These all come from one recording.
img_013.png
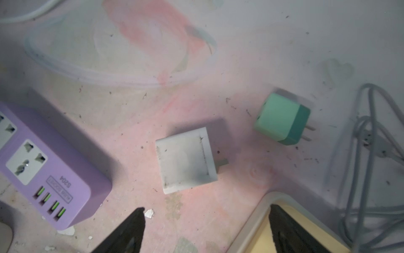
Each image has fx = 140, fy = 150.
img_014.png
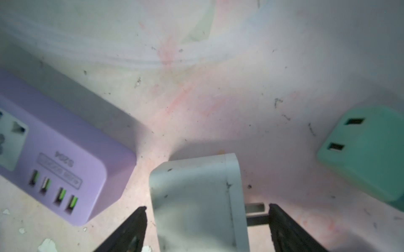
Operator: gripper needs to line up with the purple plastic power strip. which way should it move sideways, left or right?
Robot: Left
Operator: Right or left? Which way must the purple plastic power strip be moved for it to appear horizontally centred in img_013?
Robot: Right
